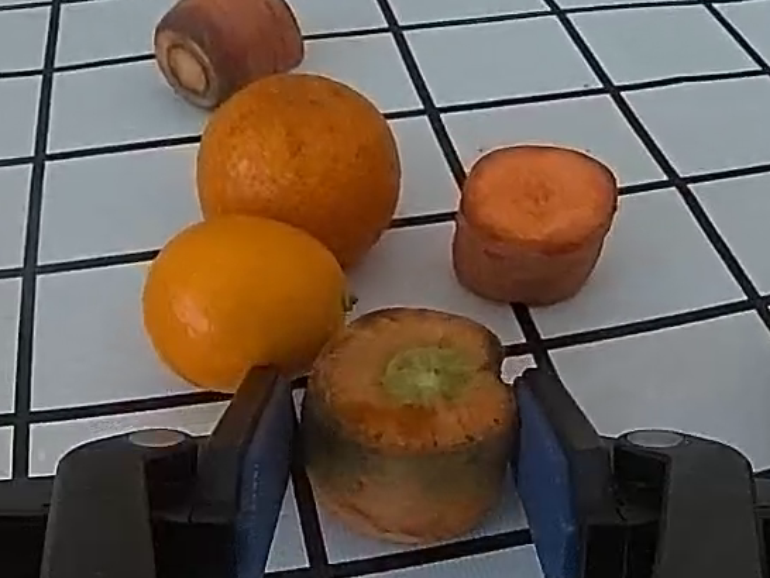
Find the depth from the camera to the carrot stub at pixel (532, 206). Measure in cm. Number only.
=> 19.0
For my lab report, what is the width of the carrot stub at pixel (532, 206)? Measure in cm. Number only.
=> 2.7
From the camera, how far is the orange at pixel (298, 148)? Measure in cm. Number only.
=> 19.2
